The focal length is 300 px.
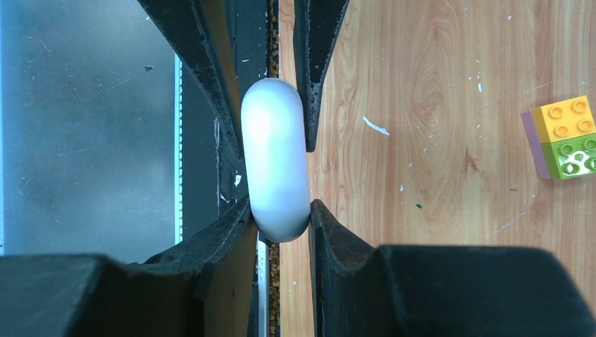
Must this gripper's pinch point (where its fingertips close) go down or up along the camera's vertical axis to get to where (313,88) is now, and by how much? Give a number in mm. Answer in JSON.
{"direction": "up", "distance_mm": 48}

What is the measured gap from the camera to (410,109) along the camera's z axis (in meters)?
0.314

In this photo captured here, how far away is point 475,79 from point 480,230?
0.493 ft

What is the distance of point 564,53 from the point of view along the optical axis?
0.276 meters

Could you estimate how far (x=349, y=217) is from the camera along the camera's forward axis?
0.334 meters

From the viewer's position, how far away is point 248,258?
0.138 m

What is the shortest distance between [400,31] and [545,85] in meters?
0.146

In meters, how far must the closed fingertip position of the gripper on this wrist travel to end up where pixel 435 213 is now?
0.222

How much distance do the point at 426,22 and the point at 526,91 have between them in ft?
0.388

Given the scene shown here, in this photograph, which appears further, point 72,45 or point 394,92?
point 72,45

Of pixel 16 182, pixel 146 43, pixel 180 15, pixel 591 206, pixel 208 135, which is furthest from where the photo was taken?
pixel 16 182

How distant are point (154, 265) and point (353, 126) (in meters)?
0.288

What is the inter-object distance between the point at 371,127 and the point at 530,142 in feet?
0.485

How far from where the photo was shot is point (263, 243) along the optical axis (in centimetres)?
36.3

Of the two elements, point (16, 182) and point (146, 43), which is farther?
point (16, 182)

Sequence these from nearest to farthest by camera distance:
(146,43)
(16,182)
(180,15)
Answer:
(180,15) < (146,43) < (16,182)

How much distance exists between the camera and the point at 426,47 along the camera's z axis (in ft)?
1.015

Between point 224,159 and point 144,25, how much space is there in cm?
22.0

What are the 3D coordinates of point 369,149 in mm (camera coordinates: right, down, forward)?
(81, -19, 327)

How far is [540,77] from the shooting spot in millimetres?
282

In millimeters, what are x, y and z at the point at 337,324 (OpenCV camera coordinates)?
(10, 37, 71)

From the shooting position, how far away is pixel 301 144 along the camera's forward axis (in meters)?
0.111

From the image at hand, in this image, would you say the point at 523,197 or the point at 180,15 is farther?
the point at 523,197

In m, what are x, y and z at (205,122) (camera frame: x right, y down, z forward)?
(-0.113, -0.056, 0.380)

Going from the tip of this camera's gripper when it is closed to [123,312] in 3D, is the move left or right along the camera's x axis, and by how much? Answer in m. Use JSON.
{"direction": "left", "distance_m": 0.020}

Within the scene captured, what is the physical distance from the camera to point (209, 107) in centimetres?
37.8

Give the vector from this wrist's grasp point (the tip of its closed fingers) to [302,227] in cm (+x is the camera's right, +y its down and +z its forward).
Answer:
(0.9, 0.6, -3.1)
